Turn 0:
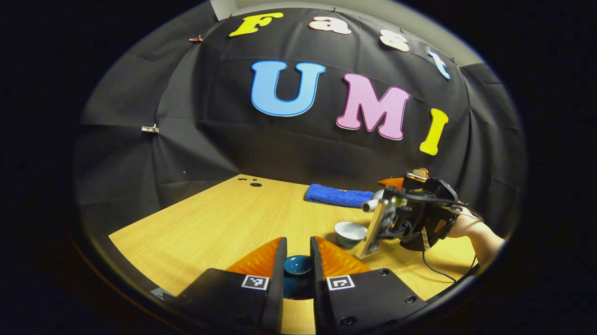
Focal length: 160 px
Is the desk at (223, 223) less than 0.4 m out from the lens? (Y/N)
Y
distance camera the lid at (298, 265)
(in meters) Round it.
0.10 m
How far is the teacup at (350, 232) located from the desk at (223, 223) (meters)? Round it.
0.30 m
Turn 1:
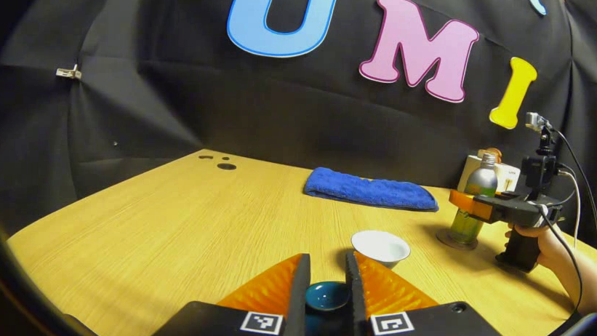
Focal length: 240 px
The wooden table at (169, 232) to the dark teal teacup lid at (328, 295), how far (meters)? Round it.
0.26 m
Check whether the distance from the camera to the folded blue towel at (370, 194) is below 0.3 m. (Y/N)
N
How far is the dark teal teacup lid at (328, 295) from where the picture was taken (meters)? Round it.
0.11 m
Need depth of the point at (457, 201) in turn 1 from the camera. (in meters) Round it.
0.31 m
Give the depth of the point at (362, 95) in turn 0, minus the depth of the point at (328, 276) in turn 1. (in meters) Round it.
0.32 m
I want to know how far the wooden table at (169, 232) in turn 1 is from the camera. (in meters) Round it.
0.28 m
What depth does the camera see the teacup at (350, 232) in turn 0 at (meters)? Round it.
0.30 m
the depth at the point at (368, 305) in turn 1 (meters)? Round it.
0.08 m
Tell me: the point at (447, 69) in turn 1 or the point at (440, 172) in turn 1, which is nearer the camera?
The point at (447, 69) in turn 1
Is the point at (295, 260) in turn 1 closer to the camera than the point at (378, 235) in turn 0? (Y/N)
Y
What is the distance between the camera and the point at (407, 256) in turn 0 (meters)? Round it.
0.22 m
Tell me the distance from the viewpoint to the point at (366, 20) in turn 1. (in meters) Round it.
0.50 m
